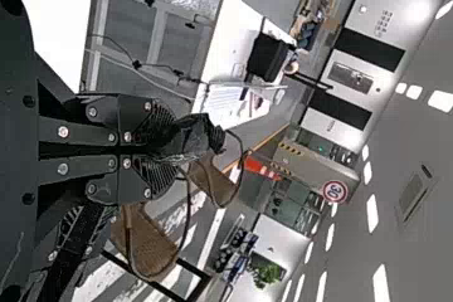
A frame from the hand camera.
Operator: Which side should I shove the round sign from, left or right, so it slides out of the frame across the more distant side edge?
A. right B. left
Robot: A
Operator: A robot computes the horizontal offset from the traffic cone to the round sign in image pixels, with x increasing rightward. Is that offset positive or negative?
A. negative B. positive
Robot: B
